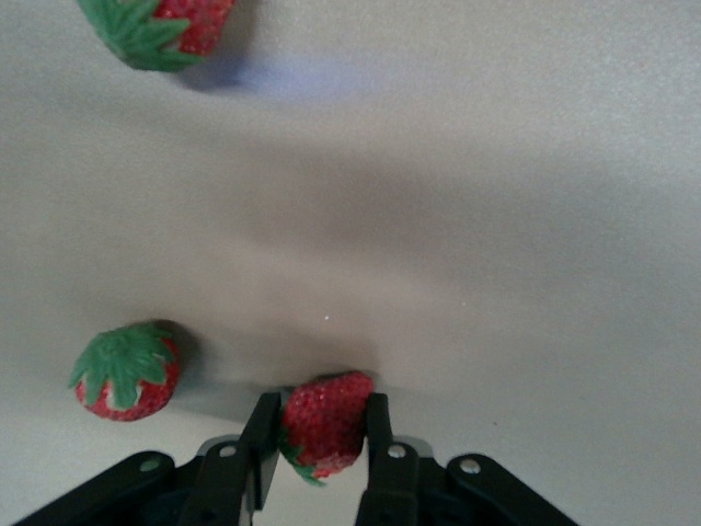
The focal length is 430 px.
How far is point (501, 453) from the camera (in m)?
0.17
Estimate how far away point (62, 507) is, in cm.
9.5
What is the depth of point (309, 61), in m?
0.11
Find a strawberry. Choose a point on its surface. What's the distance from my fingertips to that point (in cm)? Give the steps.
Where the fingertips would meet: pixel (325, 419), depth ≈ 16.4 cm
Strawberry: pixel (127, 369), depth ≈ 12.7 cm
Forward = object depth − fingertip depth = 12.7 − 16.4 = -3.7 cm
Right of the fingertips ≈ -5.7 cm
Down from the fingertips ≈ -2.8 cm
Total distance = √(forward² + right² + down²) = √((-3.7)² + (-5.7)² + (-2.8)²) = 7.3 cm
